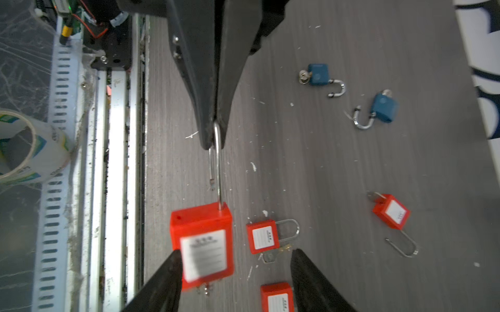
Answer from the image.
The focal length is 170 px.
In the camera's view, which way, left or right, should the red padlock near 276,295 be pushed to move it toward the gripper?
A: right
B: left
B
If you slide a card upward over the picture from the bottom, which of the blue padlock near 384,106 or the red padlock near 276,295 disappears later?
A: the red padlock
B: the blue padlock
B
If this photo were cropped to just its right half, would most of the blue padlock near 384,106 survive the crop?
A: yes
B: no
A
